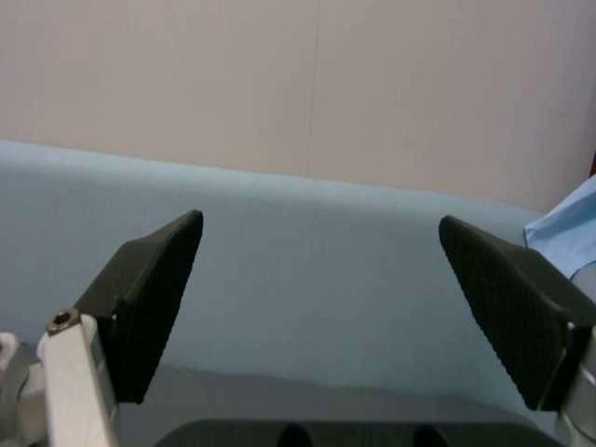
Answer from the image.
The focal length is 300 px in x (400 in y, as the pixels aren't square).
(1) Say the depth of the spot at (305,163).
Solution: It's about 0.794 m away.
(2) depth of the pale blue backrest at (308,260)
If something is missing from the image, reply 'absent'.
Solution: The camera is 0.361 m from the pale blue backrest at (308,260).
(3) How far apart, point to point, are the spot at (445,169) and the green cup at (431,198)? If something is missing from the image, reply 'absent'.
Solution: absent
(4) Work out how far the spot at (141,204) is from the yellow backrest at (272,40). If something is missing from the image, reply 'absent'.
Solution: absent
